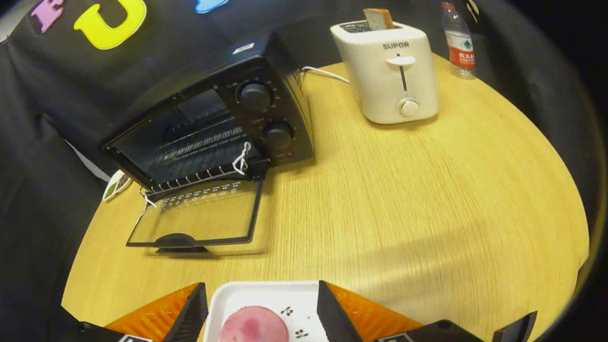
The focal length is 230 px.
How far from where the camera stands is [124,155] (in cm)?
31.5

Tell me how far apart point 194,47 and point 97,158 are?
2.416 ft

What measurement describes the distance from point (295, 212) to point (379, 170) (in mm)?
127

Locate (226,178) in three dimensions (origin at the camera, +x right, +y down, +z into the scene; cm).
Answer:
(-11.3, 1.2, 32.0)

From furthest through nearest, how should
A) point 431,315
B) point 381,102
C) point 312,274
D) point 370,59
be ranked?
point 381,102 → point 370,59 → point 312,274 → point 431,315

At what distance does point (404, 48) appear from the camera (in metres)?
0.233

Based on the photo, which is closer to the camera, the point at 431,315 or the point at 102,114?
the point at 431,315

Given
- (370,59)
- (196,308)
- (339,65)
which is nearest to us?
(196,308)

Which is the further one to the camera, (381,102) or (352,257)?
(381,102)

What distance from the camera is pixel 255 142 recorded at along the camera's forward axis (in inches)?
11.71

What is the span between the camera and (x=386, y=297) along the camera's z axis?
181 mm

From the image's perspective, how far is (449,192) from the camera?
0.778ft

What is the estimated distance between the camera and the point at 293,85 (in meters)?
0.294

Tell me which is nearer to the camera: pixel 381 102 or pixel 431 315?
pixel 431 315

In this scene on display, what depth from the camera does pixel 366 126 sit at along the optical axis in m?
0.357

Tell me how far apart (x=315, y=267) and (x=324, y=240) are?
3.7 centimetres

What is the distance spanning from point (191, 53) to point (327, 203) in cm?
67.0

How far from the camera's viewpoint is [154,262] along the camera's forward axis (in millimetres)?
288

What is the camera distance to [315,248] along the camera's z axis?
0.244 metres

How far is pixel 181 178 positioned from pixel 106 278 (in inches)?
12.46

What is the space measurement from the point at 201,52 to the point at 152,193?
1.752ft

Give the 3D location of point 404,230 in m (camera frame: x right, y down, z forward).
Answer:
(0.113, 0.071, 0.227)

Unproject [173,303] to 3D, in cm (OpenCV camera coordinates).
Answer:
(-6.7, 8.1, 8.7)
